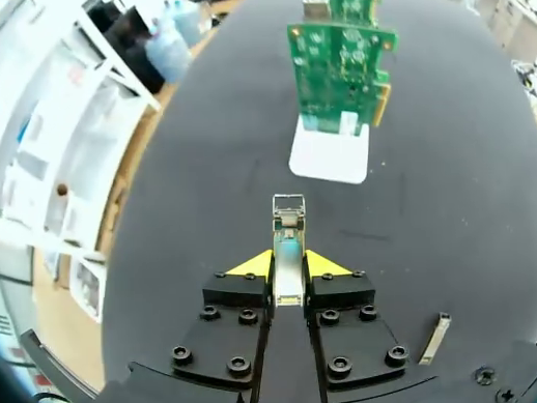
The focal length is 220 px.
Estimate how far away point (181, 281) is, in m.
0.201
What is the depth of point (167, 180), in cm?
25.3
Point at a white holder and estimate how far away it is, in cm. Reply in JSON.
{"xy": [321, 154], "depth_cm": 23.4}
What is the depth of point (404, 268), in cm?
17.9
